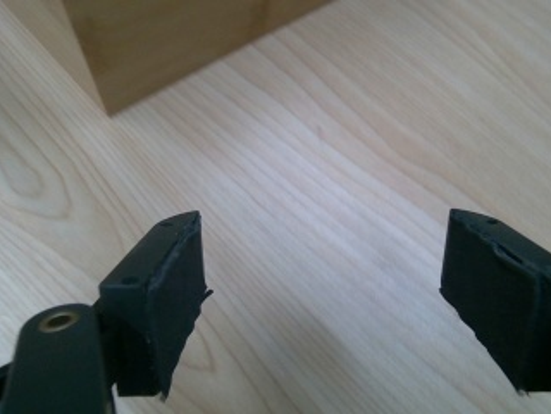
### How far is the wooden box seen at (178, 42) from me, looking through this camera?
approx. 6.1 in

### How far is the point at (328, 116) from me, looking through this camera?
approx. 6.9 in

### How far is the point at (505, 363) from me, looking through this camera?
approx. 2.8 in

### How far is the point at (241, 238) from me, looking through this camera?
approx. 5.7 in

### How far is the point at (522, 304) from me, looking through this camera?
approx. 2.6 in

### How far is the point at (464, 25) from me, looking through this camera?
approx. 8.8 in

